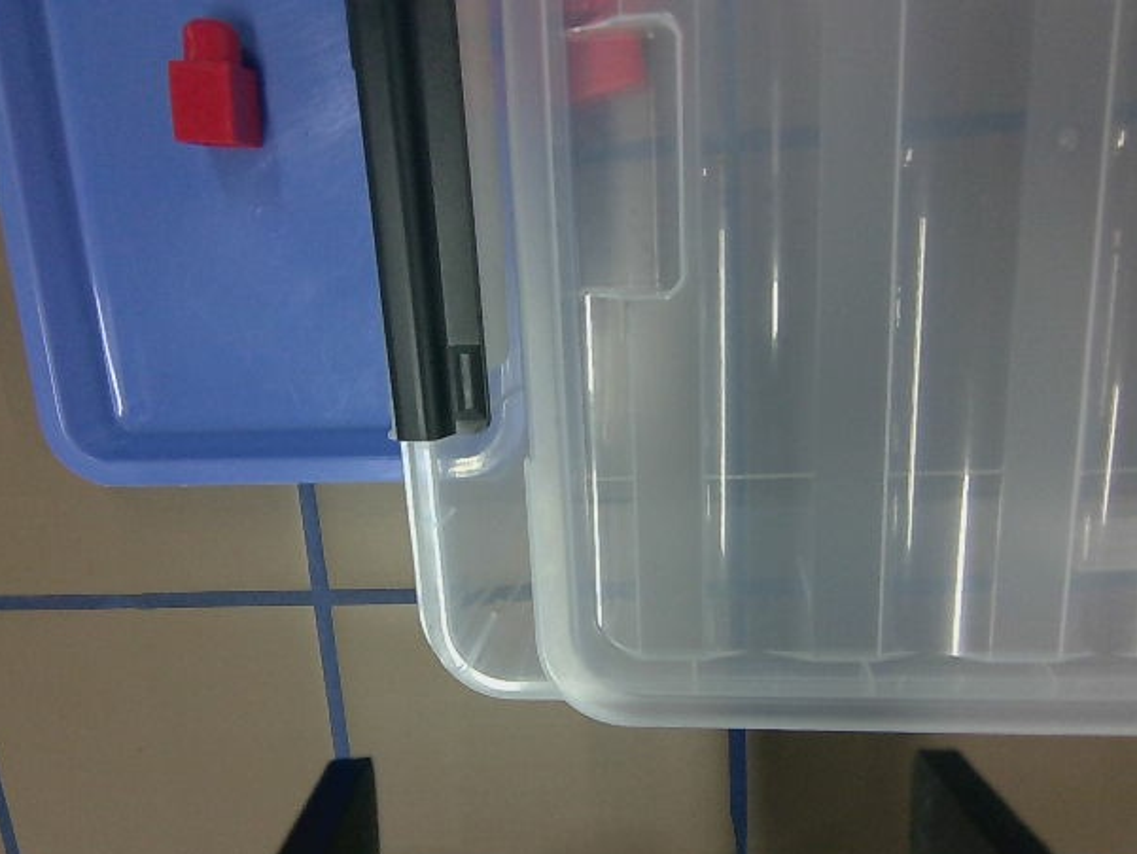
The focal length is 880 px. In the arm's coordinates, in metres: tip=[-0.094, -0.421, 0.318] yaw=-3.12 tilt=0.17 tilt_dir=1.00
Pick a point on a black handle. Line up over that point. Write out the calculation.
Black handle: pixel (422, 211)
Spot straight below the gripper: (651, 426)
Offset right in the image ≈ -0.068 m
Offset up in the image ≈ 0.103 m
Image right, in the arm's axes = (cos(yaw), sin(yaw)) = (cos(-3.12), sin(-3.12)) = (-1.000, -0.022)
Image up, in the arm's axes = (-sin(yaw), cos(yaw)) = (0.022, -1.000)
Move = offset right · image right + offset up · image up = -0.068 · (-1.000, -0.022) + 0.103 · (0.022, -1.000) = (0.070, -0.102) m
Target = tip + move = (-0.094, -0.421) + (0.070, -0.102) = (-0.024, -0.523) m
Distance to move = √(0.070² + (-0.102)²) = 0.124 m
Lined up already (within 0.02 m)? 0.124 ≥ 0.02, so no
